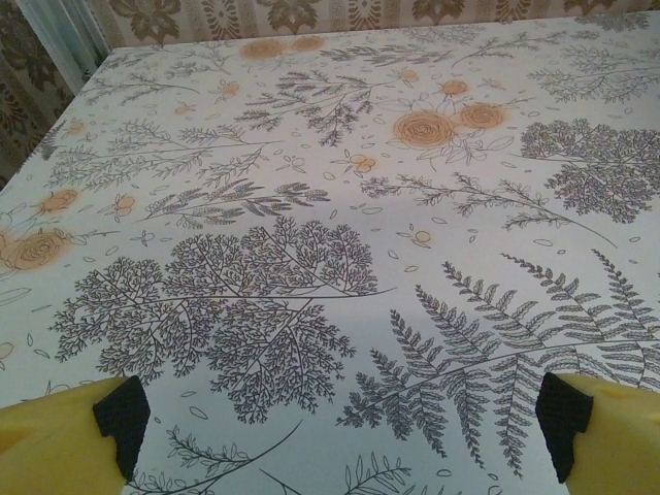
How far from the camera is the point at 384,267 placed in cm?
19.6

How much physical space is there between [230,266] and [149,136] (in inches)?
5.64

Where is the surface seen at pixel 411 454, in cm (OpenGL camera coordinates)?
(2.8, -7.4, -14.3)

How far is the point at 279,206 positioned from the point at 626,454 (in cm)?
18.9

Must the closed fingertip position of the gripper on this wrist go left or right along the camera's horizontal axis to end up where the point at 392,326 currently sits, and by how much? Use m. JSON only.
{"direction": "right", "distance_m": 0.024}

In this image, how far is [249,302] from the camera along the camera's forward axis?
0.19m

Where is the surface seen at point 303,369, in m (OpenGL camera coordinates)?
(-0.012, -0.050, -0.167)

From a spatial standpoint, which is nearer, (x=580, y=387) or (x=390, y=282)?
(x=580, y=387)

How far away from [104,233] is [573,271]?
0.808ft

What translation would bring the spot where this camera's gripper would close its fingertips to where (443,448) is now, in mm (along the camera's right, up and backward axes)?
(38, -38, -50)

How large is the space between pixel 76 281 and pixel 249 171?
11.2 centimetres

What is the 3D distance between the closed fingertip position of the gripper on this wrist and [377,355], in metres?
0.08

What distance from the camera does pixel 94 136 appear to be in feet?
0.95

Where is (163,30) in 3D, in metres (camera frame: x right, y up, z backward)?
(-0.173, 0.221, -0.404)

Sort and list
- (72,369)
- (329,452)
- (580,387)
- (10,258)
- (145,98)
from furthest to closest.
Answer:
(145,98) > (10,258) > (72,369) > (329,452) > (580,387)

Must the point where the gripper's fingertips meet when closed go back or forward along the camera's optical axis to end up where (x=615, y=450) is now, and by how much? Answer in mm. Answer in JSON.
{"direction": "back", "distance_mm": 24}

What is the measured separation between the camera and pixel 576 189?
21.9 cm

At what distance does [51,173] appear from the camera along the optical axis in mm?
266

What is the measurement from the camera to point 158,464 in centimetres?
14.8

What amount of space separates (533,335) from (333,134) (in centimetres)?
17.2

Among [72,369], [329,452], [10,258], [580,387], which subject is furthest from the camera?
[10,258]

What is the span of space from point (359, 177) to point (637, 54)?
0.25 metres

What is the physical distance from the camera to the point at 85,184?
0.26 meters

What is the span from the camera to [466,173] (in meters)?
0.23

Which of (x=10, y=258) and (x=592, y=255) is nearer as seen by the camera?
(x=592, y=255)

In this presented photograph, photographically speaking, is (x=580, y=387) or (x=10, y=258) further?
(x=10, y=258)

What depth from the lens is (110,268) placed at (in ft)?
0.69
